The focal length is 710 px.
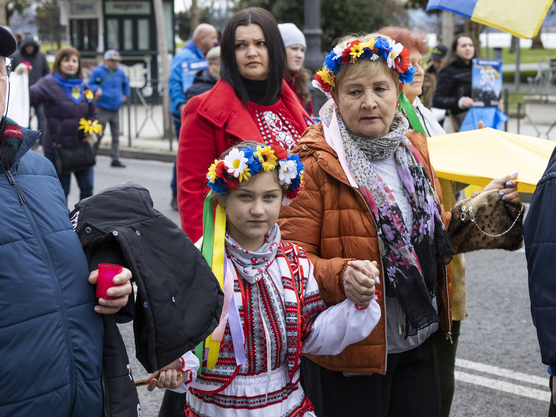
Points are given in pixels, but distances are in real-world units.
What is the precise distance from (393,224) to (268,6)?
882 inches

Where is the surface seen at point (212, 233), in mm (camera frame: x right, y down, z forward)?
(-229, 86, 2486)

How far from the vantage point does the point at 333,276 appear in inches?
96.4

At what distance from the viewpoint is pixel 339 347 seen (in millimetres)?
2473

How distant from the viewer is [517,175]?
9.52 feet

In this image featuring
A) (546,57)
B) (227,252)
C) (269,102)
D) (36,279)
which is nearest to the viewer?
(36,279)

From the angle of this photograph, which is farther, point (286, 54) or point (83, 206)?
point (286, 54)

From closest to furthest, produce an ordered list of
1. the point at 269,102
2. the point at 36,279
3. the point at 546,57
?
the point at 36,279 → the point at 269,102 → the point at 546,57

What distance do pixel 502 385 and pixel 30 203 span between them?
3332 millimetres

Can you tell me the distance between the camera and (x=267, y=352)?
2395 mm

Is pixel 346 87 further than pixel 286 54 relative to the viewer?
No

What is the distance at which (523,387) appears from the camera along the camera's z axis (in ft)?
14.1

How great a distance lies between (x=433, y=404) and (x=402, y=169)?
0.94 m

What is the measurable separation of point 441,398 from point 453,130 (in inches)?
276

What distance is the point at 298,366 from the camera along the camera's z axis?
2492 mm

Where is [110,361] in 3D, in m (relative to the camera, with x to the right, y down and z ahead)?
(-0.48, 0.44, 2.04)

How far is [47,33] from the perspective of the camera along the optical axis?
66.8 meters

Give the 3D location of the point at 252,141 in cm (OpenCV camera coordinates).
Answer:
(-9, -25, 262)

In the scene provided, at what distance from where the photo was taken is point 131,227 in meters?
2.02

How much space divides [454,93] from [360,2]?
14956 mm

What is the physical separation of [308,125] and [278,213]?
147 centimetres

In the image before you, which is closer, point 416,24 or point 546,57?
point 546,57

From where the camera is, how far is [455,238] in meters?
3.02
